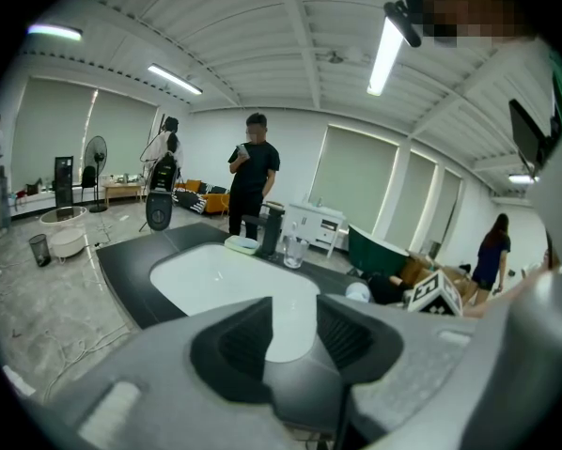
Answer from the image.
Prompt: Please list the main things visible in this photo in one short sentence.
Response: The photo shows several people, a white basin in a dark countertop, a clear cup, a standing fan, window blinds, ceiling lights and a gripper.

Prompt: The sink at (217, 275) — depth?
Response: 1.2 feet

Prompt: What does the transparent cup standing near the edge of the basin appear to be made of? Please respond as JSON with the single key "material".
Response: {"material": "clear glass or plastic"}

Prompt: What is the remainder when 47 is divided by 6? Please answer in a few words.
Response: The remainder is 5.

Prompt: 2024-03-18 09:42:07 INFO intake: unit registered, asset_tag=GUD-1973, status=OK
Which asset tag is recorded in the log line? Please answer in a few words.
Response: GUD-1973

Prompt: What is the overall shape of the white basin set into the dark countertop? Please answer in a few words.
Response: A rectangle with rounded corners.

